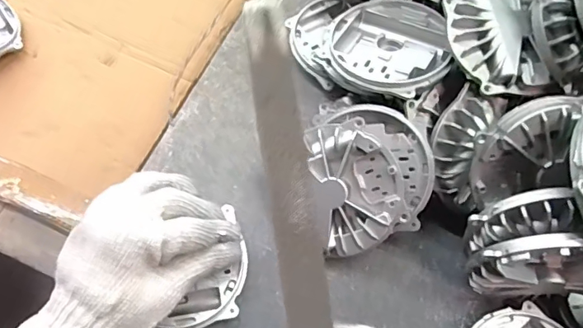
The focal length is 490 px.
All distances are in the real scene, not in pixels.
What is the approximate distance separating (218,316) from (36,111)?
0.331 metres

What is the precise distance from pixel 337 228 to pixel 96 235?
0.186m

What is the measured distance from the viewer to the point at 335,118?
0.422m

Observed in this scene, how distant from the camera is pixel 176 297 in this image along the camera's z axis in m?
0.350

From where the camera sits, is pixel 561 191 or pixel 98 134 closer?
pixel 561 191

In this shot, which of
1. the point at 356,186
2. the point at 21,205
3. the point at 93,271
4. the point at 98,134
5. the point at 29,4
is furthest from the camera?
the point at 29,4

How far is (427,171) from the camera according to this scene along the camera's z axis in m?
0.403

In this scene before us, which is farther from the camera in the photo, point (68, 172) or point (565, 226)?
point (68, 172)

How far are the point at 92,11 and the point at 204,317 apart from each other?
433mm

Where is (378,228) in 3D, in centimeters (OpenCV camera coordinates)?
(7.0, 5.2, 39.3)

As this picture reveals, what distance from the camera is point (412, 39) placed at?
445 mm

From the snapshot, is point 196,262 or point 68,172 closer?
point 196,262

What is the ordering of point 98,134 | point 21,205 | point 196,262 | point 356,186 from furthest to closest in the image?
point 98,134 > point 21,205 > point 356,186 > point 196,262

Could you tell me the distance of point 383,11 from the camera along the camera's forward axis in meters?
0.466

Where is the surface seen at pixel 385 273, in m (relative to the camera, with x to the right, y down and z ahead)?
(0.081, 0.094, 0.422)

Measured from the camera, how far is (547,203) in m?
0.344

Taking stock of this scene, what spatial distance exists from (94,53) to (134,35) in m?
0.056

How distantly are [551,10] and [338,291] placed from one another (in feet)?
0.907

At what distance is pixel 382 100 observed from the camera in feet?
1.510

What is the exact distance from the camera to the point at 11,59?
56.0cm

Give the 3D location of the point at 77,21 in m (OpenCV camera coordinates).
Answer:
(-0.265, -0.177, 0.602)

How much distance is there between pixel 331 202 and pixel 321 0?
24.7cm

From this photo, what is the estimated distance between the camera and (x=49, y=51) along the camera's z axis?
22.59 inches
